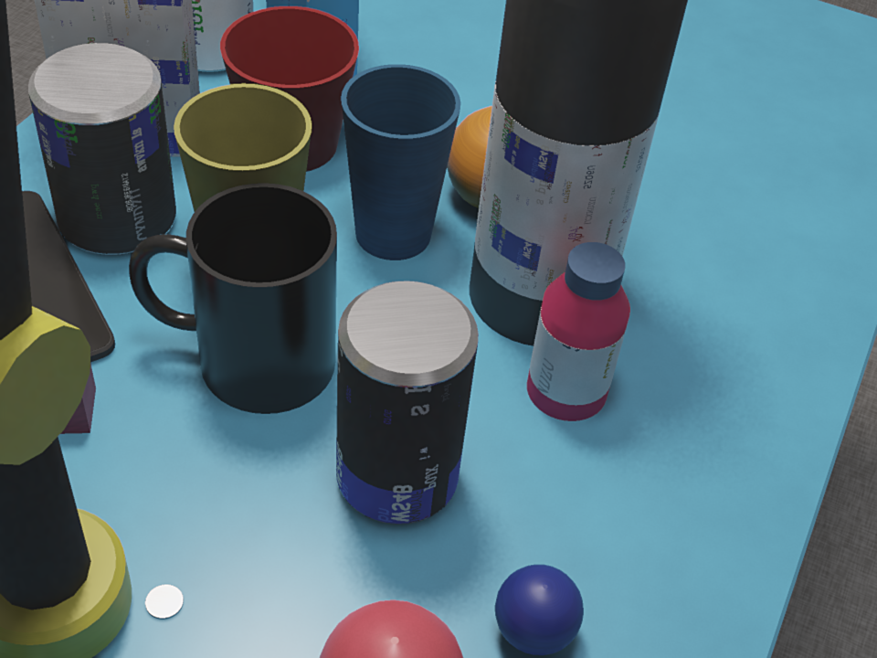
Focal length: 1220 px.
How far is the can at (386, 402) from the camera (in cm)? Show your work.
Physical size ≈ 6.3 cm
Endpoints: (337, 401), (468, 404)
Size in pixels = √((468 - 337)² + (404 - 401)²) = 131 px
Depth = focal length · physical size / size in pixels = 1220 · 6.3 / 131 = 58.7 cm
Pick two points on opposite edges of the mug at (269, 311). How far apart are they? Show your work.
Physical size ≈ 12.6 cm
Endpoints: (201, 204), (320, 392)
Size in pixels = √((320 - 201)² + (392 - 204)²) = 222 px
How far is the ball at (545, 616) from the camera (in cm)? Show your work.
Physical size ≈ 4.1 cm
Endpoints: (507, 578), (570, 641)
Size in pixels = √((570 - 507)² + (641 - 578)²) = 89 px
Depth = focal length · physical size / size in pixels = 1220 · 4.1 / 89 = 56.2 cm
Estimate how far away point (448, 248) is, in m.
0.783
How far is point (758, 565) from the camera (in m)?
0.640
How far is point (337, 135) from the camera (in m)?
0.820
